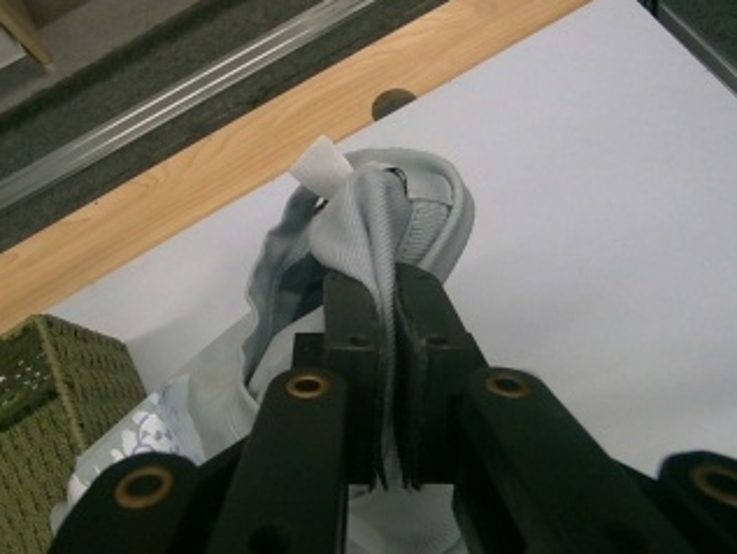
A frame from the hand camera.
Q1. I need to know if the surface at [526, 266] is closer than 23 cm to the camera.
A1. no

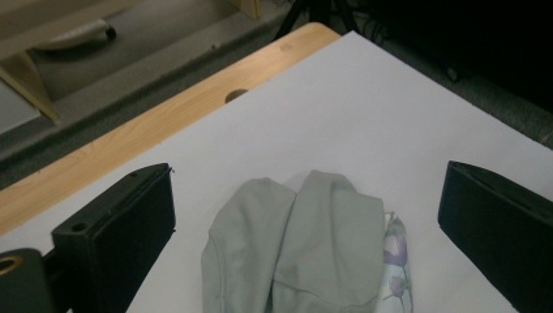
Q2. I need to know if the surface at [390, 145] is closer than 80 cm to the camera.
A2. yes

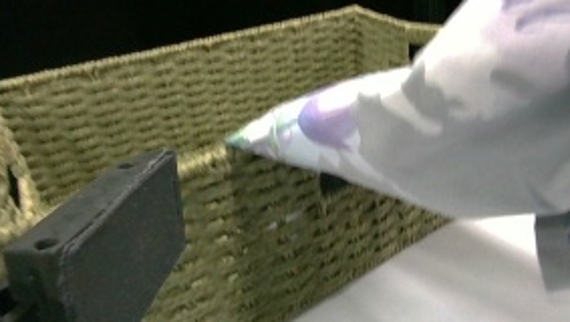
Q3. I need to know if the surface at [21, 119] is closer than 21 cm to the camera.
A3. no

